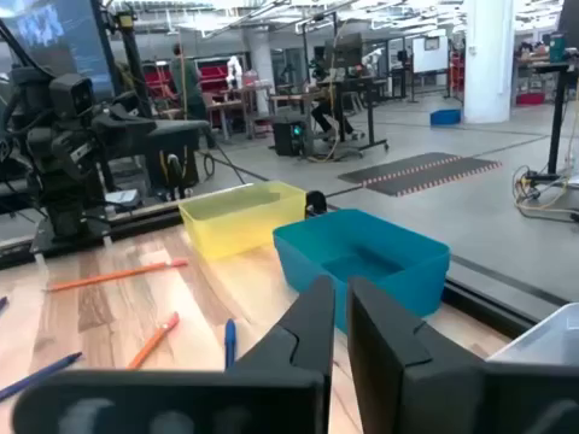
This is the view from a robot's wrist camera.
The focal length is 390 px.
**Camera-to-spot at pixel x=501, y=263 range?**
208 centimeters.

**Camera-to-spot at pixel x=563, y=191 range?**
283 centimeters.

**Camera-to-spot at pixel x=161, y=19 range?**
474 centimeters.

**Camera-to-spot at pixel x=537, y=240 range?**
229 centimeters.

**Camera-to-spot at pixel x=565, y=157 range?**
313 centimeters.

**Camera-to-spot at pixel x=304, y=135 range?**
516 centimeters.

